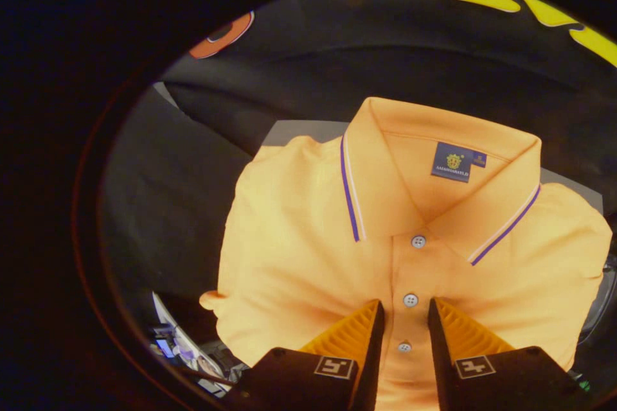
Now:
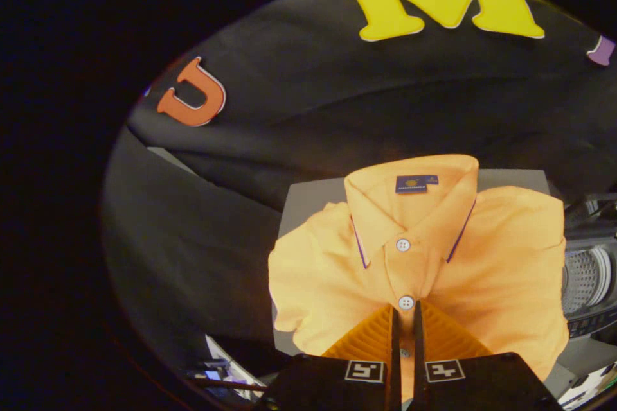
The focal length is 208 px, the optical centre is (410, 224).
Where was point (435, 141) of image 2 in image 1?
hidden
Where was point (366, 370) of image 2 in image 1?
on the gripper
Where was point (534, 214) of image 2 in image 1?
[581, 228]
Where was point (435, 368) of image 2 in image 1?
on the gripper
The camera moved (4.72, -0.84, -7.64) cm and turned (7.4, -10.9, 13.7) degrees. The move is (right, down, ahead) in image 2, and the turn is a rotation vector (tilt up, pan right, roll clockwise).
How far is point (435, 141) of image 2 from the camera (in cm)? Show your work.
Match in image 1: hidden, so can't triangulate
Depth by eye ≈ 57.0 cm
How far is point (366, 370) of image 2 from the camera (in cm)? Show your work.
Match in image 1: it moves with the camera, so can't triangulate
Depth by eye ≈ 5.8 cm
